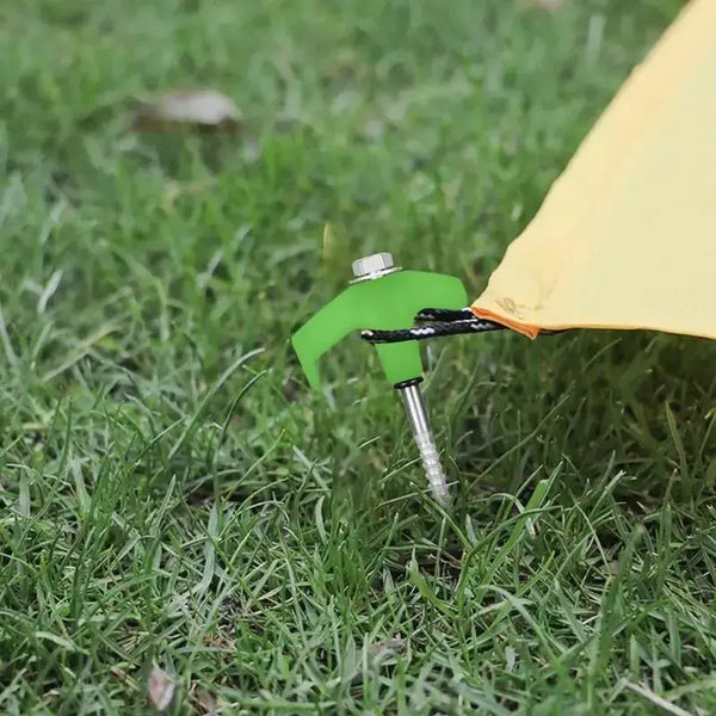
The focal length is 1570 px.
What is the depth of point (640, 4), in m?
1.146
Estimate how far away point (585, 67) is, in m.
1.059
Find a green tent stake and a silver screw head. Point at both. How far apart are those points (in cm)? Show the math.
Green tent stake: pixel (386, 313), depth ≈ 64.8 cm
Silver screw head: pixel (372, 264), depth ≈ 64.5 cm
Gap across the image ≈ 2.1 cm
Depth gap = 64.8 - 64.5 = 0.3 cm
Distance = √(gap across the image² + depth gap²) = √(2.1² + 0.3²) = 2.1 cm
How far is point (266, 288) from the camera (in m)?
0.853
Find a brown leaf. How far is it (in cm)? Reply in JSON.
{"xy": [189, 112], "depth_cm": 101.0}
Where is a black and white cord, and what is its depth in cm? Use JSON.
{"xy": [434, 326], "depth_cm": 64.4}
